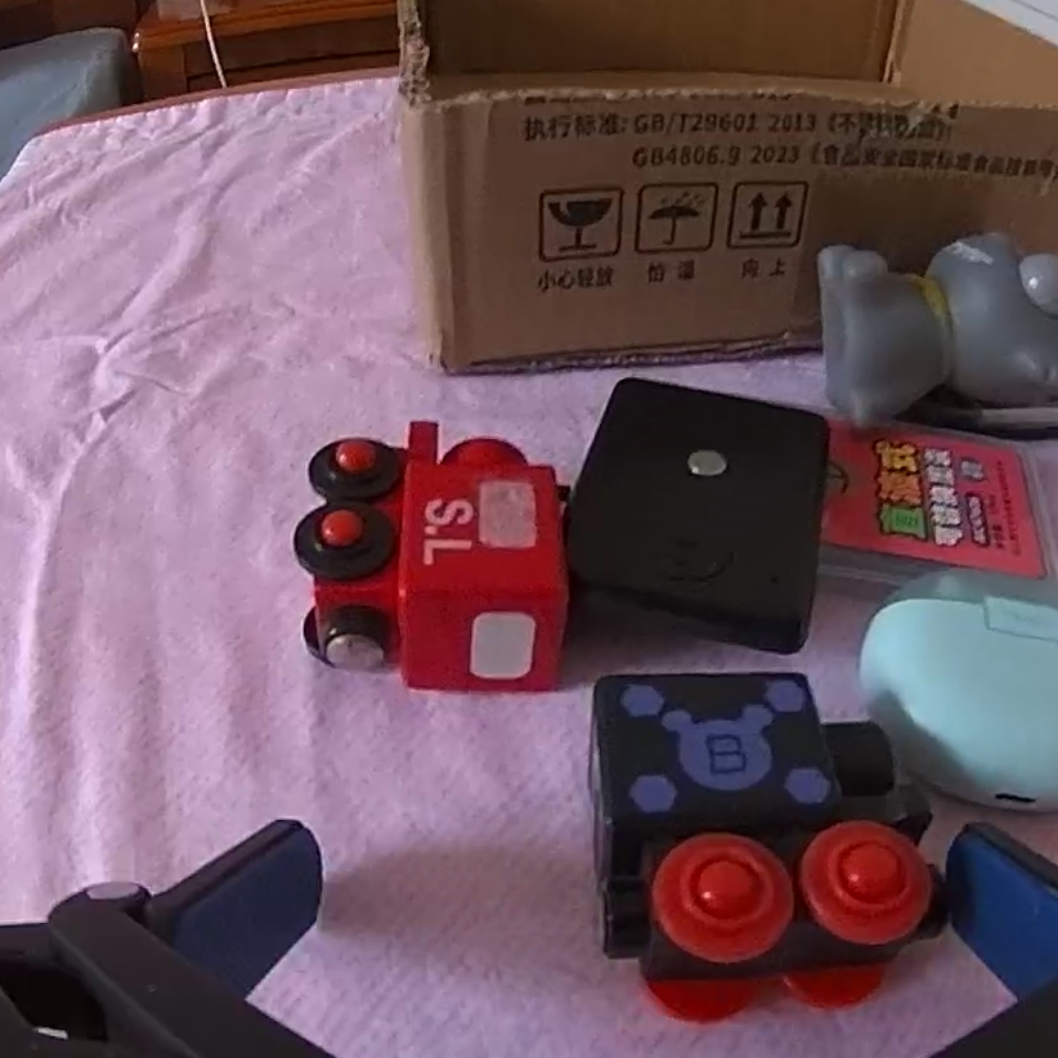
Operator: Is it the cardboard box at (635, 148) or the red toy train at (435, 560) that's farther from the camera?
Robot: the cardboard box
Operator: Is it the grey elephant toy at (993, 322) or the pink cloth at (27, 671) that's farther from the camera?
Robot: the grey elephant toy
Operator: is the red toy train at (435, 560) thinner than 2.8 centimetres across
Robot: no
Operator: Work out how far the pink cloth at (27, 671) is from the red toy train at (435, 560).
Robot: approx. 0.096 metres
